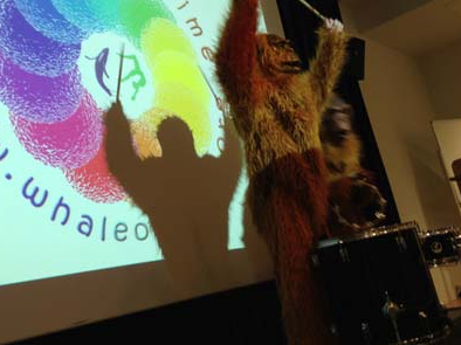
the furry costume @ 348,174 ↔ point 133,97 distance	1.24 metres
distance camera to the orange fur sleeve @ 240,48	4.11 metres
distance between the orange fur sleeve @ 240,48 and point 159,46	0.79 metres
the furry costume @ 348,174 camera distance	4.41 metres
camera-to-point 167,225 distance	4.49 metres
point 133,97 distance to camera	4.52 metres
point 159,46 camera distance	4.76 metres
